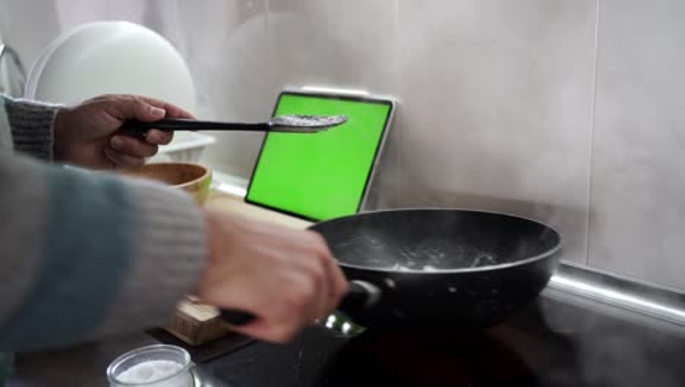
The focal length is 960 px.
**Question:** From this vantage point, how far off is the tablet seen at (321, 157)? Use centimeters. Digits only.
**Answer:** 144.4

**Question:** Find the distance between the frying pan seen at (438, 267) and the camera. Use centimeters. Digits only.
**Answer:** 117.8

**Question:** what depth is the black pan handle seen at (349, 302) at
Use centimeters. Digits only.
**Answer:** 87.6

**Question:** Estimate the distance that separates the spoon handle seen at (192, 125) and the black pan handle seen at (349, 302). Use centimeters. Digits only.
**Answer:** 38.7

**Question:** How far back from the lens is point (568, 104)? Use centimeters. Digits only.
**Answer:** 114.0

